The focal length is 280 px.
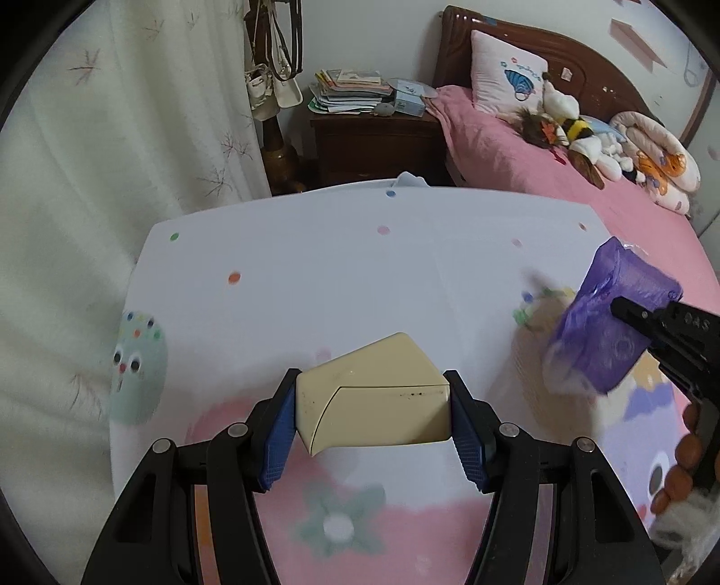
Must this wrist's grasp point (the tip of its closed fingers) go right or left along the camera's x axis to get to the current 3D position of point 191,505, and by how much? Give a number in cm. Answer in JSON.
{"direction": "left", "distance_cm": 5.0}

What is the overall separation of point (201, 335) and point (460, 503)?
0.826 ft

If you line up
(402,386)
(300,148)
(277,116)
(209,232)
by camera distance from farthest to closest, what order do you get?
(300,148) > (277,116) > (209,232) > (402,386)

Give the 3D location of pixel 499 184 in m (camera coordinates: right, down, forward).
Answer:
(0.339, -0.326, 0.625)

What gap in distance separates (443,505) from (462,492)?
1.7cm

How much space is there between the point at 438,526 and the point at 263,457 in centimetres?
16.7

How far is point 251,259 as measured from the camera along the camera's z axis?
24.9 cm

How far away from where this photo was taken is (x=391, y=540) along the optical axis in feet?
0.479

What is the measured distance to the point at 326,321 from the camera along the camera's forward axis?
0.733 ft

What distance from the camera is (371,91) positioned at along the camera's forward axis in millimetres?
722

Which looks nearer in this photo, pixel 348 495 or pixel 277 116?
pixel 348 495

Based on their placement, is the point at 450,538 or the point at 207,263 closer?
the point at 450,538

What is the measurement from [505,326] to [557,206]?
0.243m

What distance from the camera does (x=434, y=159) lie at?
891mm

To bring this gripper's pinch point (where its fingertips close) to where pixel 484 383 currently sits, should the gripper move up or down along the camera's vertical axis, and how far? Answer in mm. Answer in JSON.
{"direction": "down", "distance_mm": 26}

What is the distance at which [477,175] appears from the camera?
2.322 feet

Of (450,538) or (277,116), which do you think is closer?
(450,538)

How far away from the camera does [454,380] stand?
0.097 m

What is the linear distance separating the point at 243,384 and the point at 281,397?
0.128 metres

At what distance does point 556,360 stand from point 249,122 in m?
0.919

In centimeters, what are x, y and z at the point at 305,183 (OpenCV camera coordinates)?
(-29.0, -54.7, 110.4)

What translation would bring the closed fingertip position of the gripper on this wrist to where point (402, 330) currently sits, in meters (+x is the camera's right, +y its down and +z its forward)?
(0.026, -0.017, 0.092)

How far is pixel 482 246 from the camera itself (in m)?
0.268

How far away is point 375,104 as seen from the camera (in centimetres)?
74.2

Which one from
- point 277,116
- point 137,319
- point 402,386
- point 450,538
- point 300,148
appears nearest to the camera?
point 402,386

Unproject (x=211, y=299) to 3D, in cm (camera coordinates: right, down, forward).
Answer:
(-14.9, -0.8, 22.7)

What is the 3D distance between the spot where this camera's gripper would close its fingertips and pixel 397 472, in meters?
0.094
